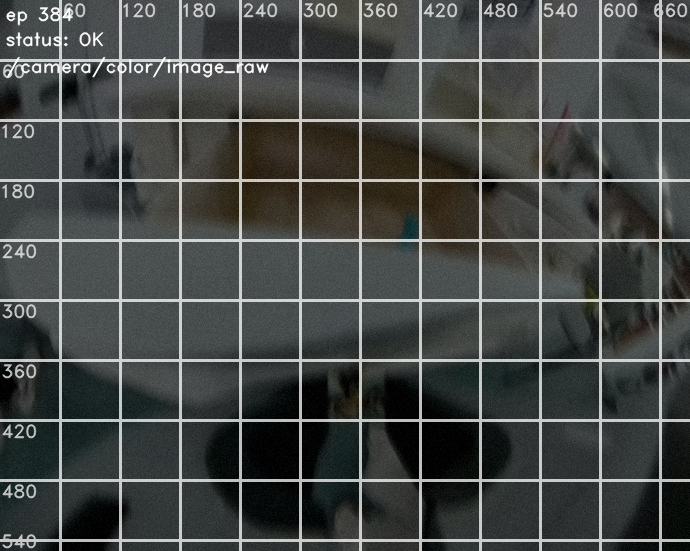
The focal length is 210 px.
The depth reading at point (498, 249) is 20.0 cm.
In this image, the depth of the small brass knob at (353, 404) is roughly 9.4 cm.
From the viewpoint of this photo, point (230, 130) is 18.0 cm away.
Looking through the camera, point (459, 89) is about 34.3 cm away.
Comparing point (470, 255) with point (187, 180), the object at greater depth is point (470, 255).
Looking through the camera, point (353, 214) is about 26.5 cm away.
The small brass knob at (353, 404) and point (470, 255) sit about 22.8 cm from each other.
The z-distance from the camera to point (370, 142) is 26.3 cm.
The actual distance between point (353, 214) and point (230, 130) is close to 17.4 cm.
